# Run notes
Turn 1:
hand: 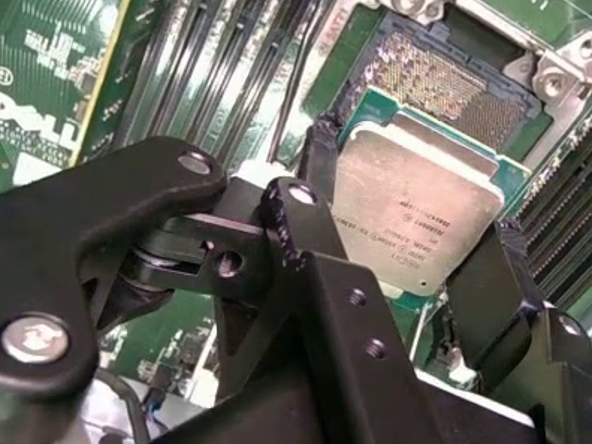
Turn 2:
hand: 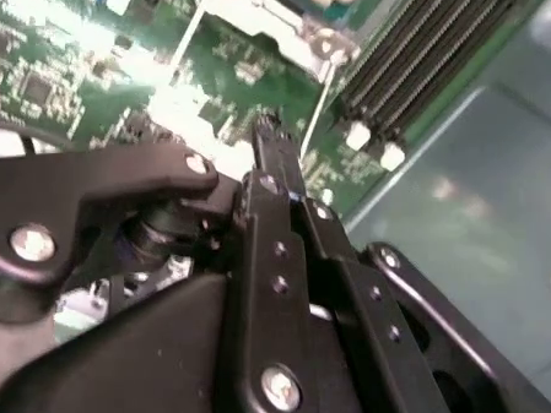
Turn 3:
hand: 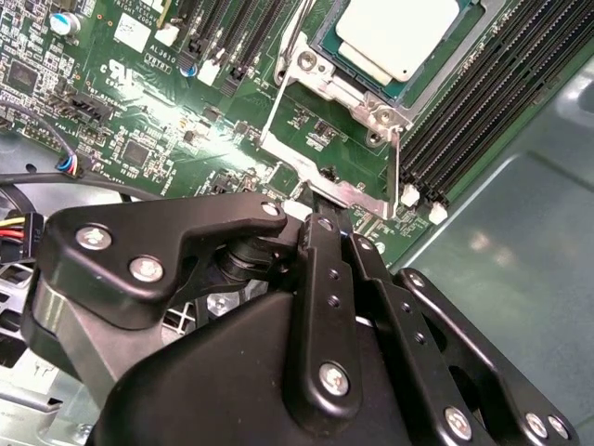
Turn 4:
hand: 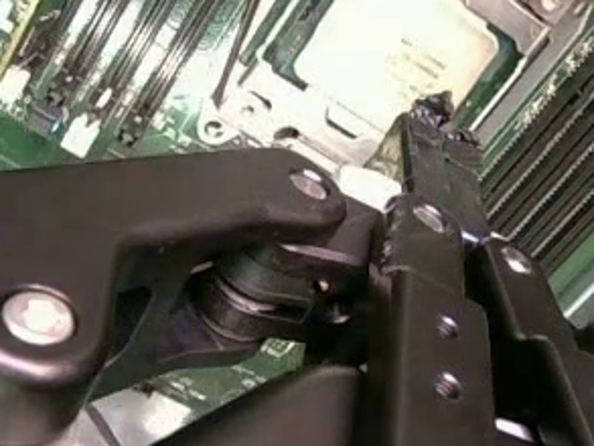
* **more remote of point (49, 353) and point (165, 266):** Point (165, 266).
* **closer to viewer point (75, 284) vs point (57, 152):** Point (75, 284).
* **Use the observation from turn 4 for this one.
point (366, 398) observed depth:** 8.4 cm.
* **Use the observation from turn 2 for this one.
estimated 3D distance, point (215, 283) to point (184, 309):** 1.1 cm.
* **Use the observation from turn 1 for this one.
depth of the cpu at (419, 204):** 14.2 cm.
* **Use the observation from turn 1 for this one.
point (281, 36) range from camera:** 16.1 cm.
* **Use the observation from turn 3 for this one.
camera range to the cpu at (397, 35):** 16.0 cm.
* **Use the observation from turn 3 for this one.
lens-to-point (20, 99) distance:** 17.5 cm.
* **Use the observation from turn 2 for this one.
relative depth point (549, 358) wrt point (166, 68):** -6.1 cm.
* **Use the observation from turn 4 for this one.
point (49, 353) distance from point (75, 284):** 0.9 cm.
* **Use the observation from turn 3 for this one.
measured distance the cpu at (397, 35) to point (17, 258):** 20.1 cm.
